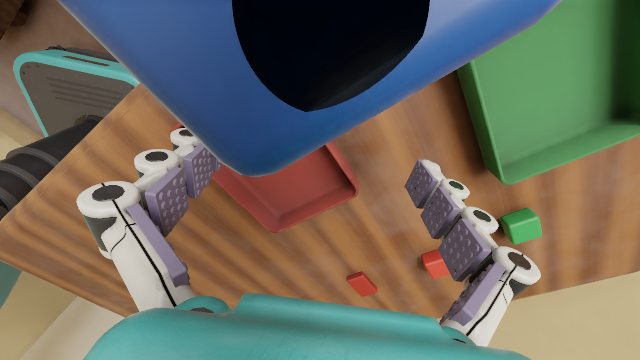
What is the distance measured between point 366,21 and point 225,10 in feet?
0.092

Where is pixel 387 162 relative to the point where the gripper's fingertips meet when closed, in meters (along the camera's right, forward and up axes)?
(0.064, 0.083, 0.002)

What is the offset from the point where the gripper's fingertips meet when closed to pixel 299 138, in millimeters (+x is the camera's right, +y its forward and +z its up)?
(-5, -128, -12)

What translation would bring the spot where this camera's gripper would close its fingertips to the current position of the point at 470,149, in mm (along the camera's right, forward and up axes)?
(140, 72, 13)

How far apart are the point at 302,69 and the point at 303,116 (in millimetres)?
25

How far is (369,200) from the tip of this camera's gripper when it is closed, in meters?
0.129

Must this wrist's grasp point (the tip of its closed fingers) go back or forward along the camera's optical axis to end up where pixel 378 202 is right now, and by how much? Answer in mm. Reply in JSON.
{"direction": "forward", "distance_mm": 113}

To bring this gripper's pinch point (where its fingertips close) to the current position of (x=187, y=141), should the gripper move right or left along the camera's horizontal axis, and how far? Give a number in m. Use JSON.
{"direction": "left", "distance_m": 0.065}

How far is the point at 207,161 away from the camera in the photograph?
114mm

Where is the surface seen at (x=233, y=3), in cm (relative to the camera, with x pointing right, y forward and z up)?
(-1.3, 3.5, 2.7)

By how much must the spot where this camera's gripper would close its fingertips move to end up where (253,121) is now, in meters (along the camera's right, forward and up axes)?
(-0.009, -0.129, -0.011)

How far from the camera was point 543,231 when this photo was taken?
0.278 meters

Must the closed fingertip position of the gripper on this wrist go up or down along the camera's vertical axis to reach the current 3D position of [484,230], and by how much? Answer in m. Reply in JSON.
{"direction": "down", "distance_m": 0.038}

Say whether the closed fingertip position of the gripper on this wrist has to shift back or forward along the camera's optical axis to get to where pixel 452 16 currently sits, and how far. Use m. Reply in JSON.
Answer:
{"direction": "back", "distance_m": 0.134}

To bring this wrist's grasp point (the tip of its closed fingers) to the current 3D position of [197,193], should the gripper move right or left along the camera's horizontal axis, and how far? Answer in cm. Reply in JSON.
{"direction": "left", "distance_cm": 6.1}

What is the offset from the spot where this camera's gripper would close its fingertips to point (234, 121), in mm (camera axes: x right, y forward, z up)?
(-11, -129, -11)

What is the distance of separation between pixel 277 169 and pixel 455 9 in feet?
0.063

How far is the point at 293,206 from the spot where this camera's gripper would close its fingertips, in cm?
12.8

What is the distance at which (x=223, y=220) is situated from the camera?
0.286 m

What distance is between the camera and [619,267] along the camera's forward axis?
31.1 cm
